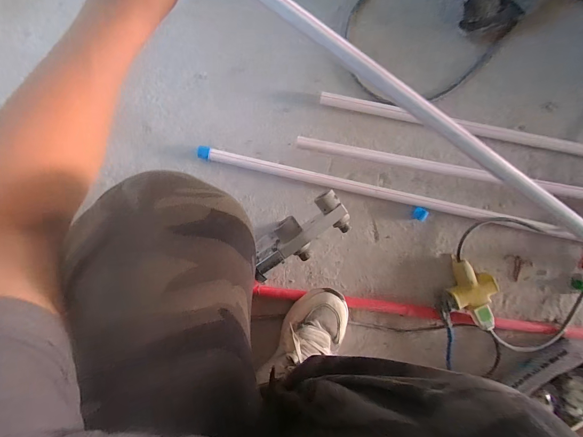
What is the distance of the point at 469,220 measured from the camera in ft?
1.86

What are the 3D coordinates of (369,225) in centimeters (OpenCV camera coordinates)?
(14.8, 1.4, 57.9)

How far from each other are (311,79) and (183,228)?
0.43 m

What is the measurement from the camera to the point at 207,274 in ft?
0.66

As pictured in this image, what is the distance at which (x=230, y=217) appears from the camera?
8.75 inches

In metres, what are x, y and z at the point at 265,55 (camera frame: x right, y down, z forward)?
(-0.045, -0.279, 0.521)

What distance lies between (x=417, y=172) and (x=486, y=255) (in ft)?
0.73

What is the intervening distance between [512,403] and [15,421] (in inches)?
11.26

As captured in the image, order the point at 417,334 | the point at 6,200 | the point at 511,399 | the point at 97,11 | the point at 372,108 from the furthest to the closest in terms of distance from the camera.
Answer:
the point at 417,334, the point at 372,108, the point at 97,11, the point at 6,200, the point at 511,399

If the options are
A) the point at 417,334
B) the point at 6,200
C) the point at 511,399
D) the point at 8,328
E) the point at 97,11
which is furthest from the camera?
the point at 417,334

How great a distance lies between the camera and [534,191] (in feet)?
1.17

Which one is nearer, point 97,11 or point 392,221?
point 97,11

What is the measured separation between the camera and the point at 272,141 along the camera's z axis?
0.55 m

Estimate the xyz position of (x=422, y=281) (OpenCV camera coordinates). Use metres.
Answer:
(0.258, 0.124, 0.599)

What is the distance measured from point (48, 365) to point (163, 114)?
45.4cm

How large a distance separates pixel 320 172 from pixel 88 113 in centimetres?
36.5

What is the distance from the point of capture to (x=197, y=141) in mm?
541

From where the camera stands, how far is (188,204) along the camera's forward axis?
20.8cm

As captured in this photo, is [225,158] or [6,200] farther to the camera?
[225,158]

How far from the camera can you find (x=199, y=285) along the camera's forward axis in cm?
20.0

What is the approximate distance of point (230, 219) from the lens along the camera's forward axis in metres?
0.22

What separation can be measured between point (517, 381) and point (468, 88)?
0.59m

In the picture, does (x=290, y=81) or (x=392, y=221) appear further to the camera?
(x=392, y=221)
